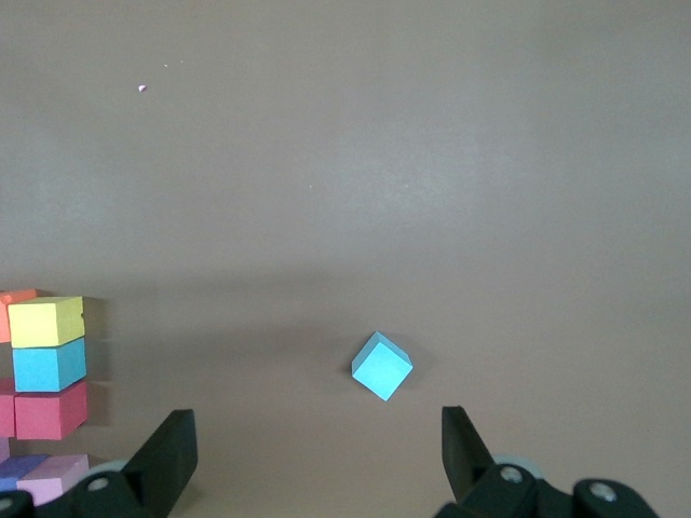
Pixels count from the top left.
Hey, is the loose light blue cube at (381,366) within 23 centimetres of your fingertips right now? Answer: nope
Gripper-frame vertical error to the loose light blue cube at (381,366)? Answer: 12.7 centimetres down
